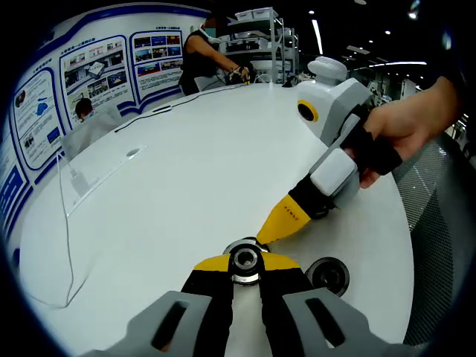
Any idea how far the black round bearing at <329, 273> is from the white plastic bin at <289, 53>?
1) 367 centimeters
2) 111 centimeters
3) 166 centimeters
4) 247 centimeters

1) 367 centimeters

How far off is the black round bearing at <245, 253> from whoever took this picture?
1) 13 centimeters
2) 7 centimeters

1) 13 centimeters

